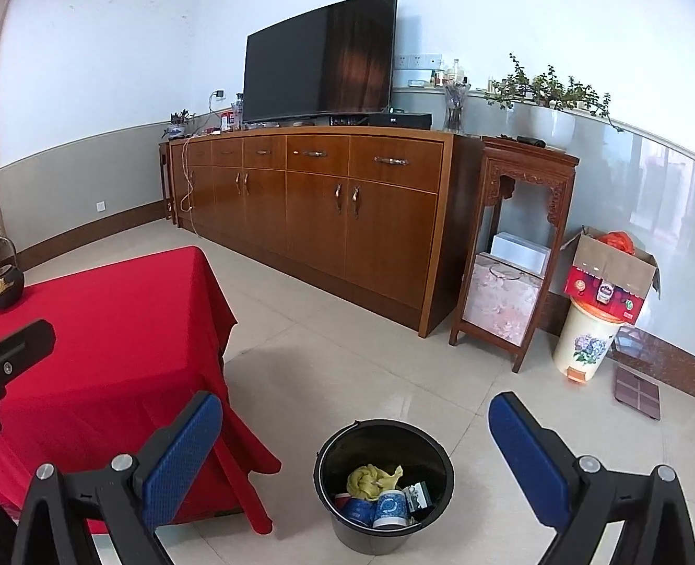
pixel of the long wooden cabinet = 315,208
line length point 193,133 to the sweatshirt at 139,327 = no sweatshirt visible
the yellow crumpled wrapper z distance from camera = 591 millimetres
carved stand (x, y) = 532,155
the flowered bin depth (from camera) = 929 millimetres
nearer to lens (point 322,185 / point 456,176) = point 456,176
measured depth of point 122,338 = 440 millimetres
